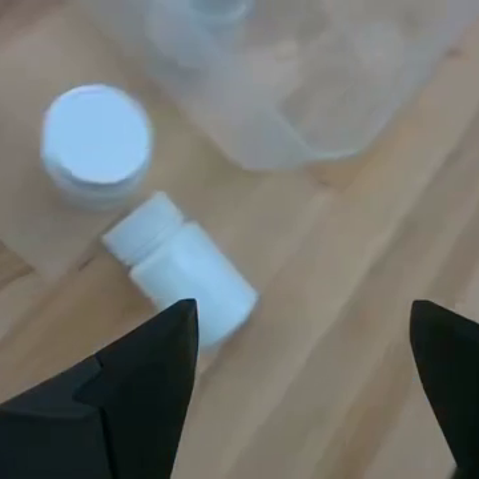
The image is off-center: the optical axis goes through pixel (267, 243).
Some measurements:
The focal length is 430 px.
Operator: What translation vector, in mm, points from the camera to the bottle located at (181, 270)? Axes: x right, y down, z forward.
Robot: (-38, 12, 194)
